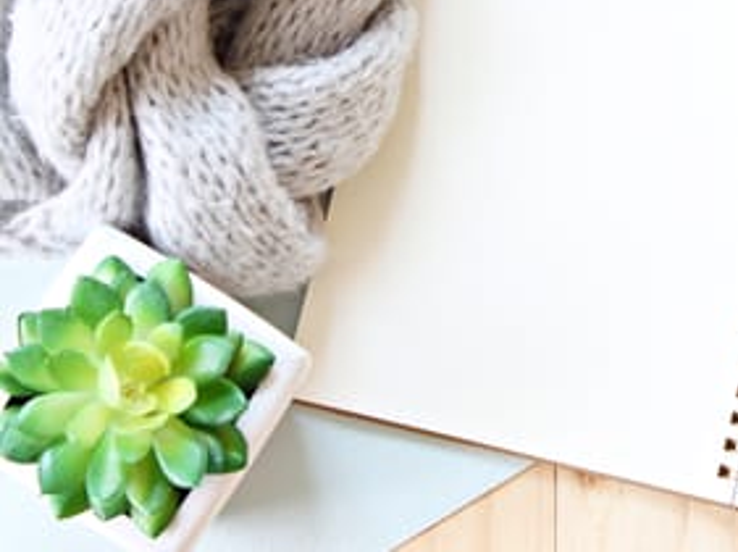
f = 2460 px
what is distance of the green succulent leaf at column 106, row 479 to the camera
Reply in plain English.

It's 68.9 cm away.

